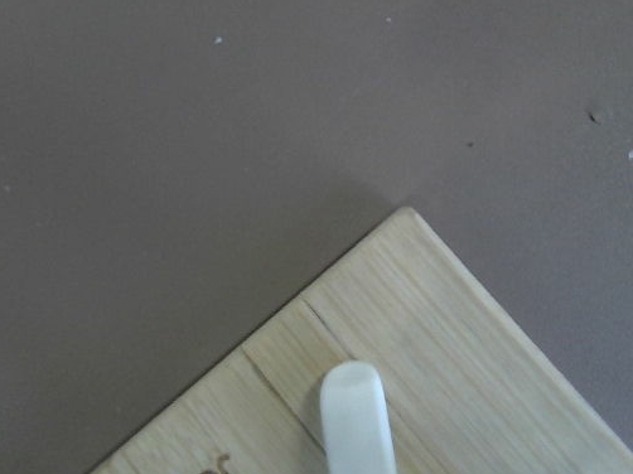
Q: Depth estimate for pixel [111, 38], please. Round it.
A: ~20 centimetres
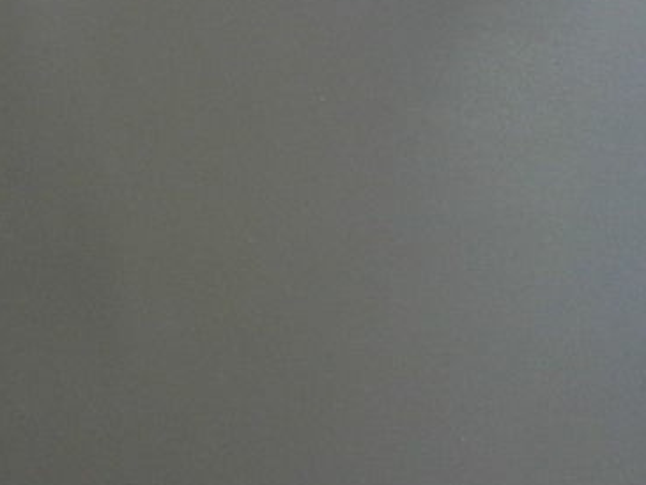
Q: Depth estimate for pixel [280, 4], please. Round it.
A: ~38 centimetres
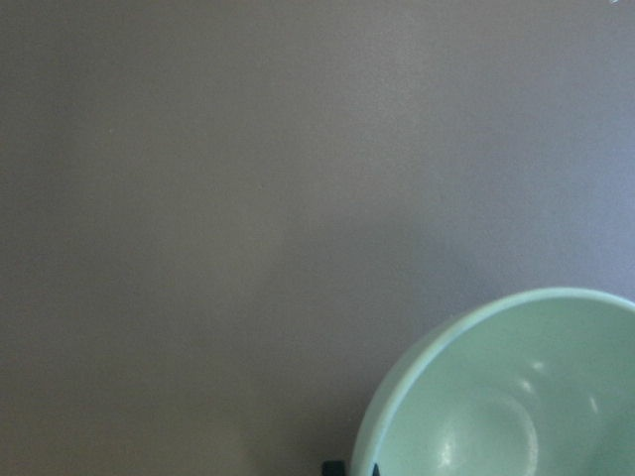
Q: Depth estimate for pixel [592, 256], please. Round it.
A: ~25 centimetres
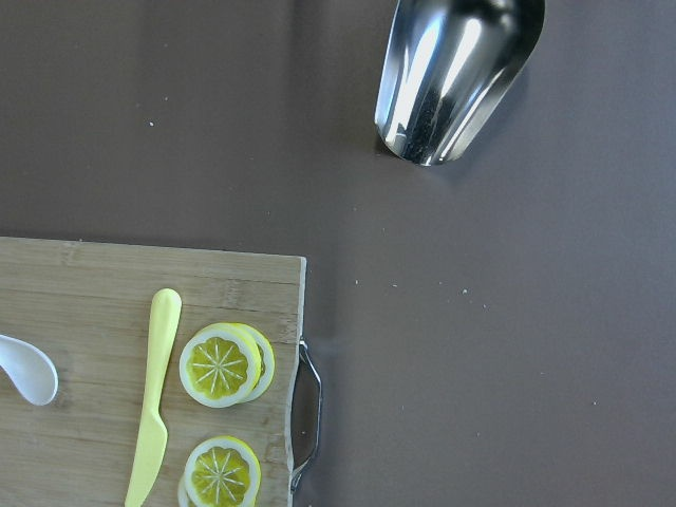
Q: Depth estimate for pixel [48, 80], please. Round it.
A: ~40 centimetres
